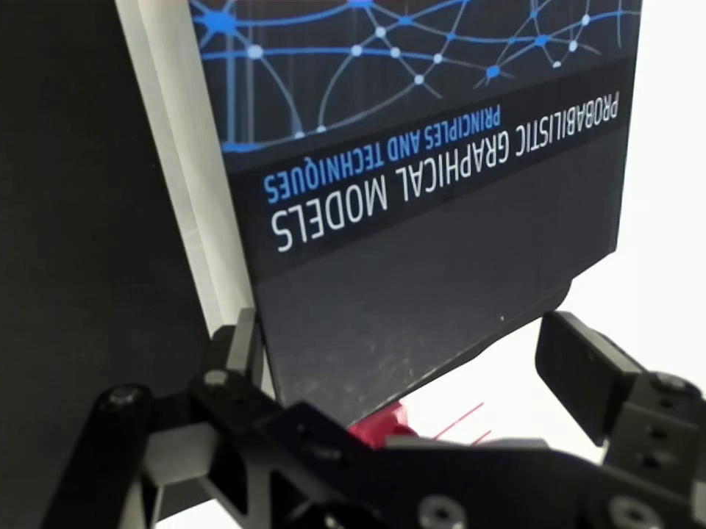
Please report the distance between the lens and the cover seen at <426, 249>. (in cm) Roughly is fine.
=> 18 cm
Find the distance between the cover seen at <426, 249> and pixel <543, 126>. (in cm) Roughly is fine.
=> 7 cm
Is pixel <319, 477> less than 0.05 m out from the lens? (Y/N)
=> N
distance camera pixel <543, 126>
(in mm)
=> 203 mm
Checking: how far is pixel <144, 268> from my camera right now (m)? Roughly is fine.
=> 0.17 m
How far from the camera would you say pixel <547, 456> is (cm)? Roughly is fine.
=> 9 cm
